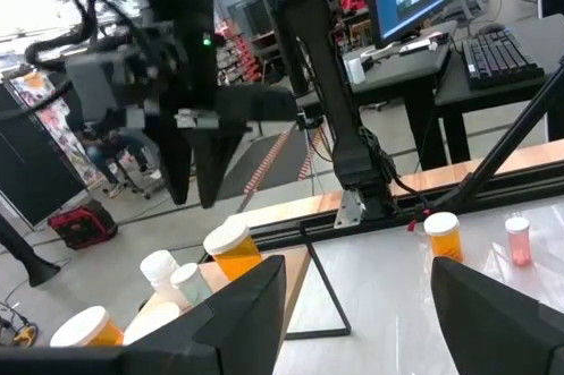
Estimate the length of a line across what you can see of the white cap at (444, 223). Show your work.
True span ≈ 4.5 cm
Edge pixels: (424, 223), (459, 223)
Span in the image = 459 - 424 = 35 px
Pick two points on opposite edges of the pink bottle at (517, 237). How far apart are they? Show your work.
True span ≈ 6.6 cm
Edge pixels: (516, 216), (520, 265)
Span in the image = √((520 - 516)² + (265 - 216)²) = 49 px
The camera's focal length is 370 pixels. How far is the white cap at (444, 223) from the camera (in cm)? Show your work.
Distance = focal length · true span / span in the image = 370 · 4.5 / 35 = 47.6 cm
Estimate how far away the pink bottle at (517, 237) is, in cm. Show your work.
Distance = focal length · true span / span in the image = 370 · 6.6 / 49 = 49.8 cm
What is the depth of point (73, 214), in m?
3.355
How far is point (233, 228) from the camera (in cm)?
36.7
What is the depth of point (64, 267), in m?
3.238
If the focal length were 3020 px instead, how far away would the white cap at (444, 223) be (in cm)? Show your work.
Distance = focal length · true span / span in the image = 3020 · 4.5 / 35 = 388.3 cm
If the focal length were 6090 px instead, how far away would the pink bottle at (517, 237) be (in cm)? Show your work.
Distance = focal length · true span / span in the image = 6090 · 6.6 / 49 = 820.3 cm
